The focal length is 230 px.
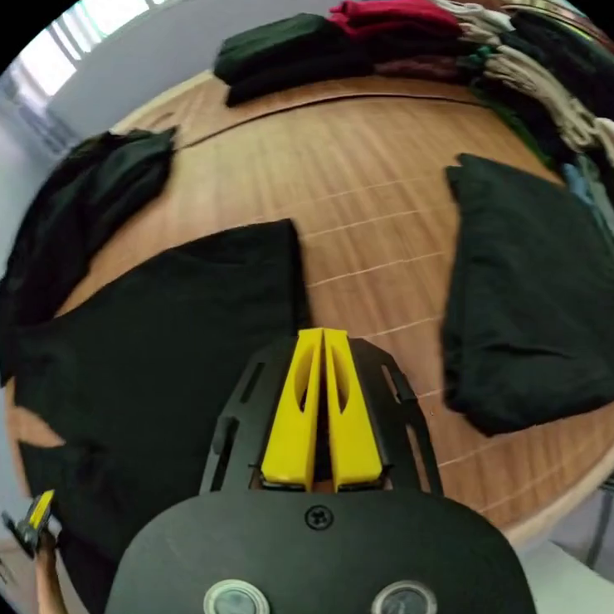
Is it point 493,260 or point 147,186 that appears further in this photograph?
point 147,186

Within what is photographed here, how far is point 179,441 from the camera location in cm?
15.9

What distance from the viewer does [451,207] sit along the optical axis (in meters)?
0.213

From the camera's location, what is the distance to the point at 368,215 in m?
0.225

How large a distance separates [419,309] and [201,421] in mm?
209

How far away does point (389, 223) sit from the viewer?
0.712ft

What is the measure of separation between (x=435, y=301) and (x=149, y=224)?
383 mm

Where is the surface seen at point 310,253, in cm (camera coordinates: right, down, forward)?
(0.3, -5.2, 22.1)

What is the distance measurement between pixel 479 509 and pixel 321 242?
286 millimetres

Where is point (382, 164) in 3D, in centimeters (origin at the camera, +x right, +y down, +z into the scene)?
(8.8, -17.7, 24.8)

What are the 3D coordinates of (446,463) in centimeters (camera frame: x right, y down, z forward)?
(11.0, 11.9, 13.1)

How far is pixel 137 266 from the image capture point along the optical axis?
0.845 feet

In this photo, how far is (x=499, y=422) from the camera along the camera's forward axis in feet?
0.358

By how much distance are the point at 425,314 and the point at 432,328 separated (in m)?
0.014

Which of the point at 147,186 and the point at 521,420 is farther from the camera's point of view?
the point at 147,186

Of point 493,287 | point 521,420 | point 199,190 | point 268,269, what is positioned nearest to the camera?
point 521,420

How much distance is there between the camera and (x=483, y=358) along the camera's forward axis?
128 millimetres

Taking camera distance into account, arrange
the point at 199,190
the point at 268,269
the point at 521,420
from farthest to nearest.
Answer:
the point at 199,190
the point at 268,269
the point at 521,420

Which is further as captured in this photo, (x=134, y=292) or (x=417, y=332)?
(x=134, y=292)

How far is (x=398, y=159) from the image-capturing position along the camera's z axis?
0.248 meters

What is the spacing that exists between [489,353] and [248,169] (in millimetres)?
342

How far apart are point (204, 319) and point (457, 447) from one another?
0.248m

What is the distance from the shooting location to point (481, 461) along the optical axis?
0.405ft
